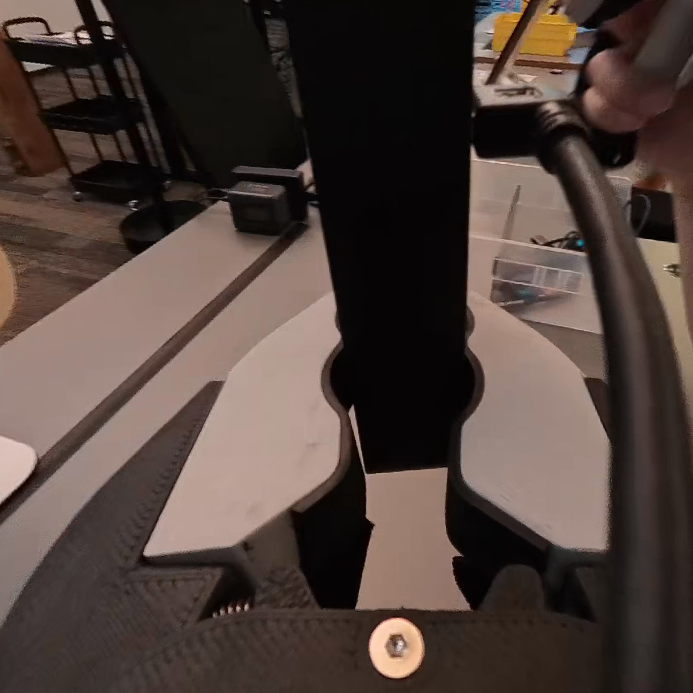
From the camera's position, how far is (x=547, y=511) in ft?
0.214

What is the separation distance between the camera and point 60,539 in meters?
0.073

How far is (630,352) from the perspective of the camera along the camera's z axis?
0.164 ft

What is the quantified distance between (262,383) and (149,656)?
0.162 feet

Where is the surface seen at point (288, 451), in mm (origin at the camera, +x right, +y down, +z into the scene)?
(-9, 17, 81)

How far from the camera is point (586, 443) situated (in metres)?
0.074

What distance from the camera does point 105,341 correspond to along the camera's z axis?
53.2cm

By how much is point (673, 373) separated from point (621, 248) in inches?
0.73

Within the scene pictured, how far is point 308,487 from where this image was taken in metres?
0.074

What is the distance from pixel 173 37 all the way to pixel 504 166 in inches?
26.27

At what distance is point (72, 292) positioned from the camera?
1.892m

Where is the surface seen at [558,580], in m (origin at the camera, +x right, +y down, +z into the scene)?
(0.029, 0.032, 0.061)

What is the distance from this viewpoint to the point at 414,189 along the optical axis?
0.223 feet

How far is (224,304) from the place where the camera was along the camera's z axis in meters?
0.566

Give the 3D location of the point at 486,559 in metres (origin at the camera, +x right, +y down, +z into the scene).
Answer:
(0.023, 0.033, 0.071)
